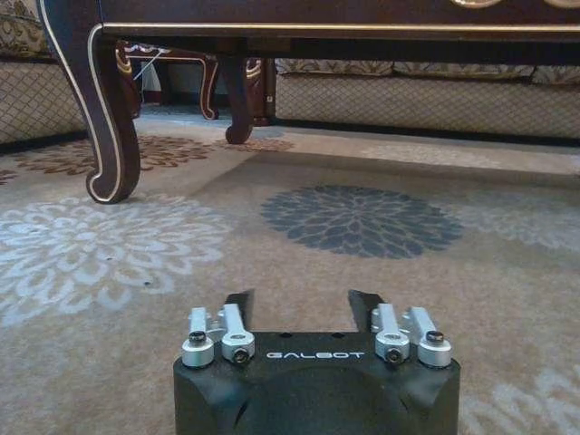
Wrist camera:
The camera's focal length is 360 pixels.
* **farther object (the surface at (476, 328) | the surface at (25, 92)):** The surface at (25, 92)
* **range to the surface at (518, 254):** 0.549 m
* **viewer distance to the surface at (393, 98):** 1.613 m
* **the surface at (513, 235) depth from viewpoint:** 0.616 m
